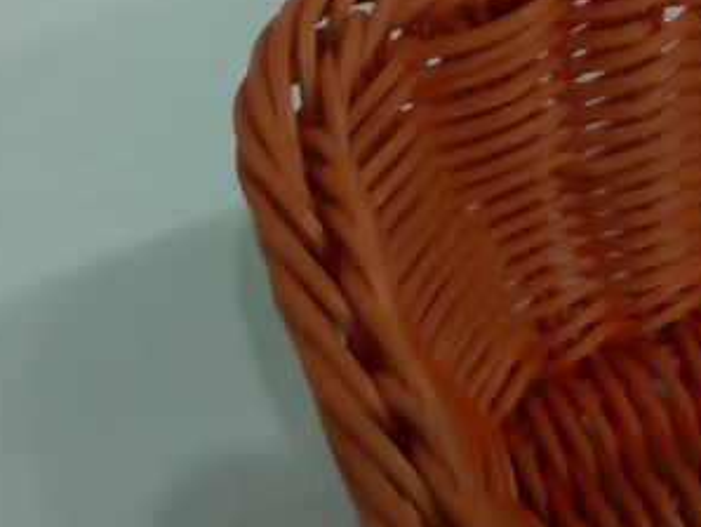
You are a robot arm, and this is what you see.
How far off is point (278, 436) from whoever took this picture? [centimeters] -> Around 34.2 cm
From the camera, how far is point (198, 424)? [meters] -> Around 0.345 m
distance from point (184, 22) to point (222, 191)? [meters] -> Around 0.057 m
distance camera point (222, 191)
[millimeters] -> Around 372 mm
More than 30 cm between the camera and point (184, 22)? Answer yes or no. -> Yes
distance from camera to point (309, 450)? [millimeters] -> Around 340 mm
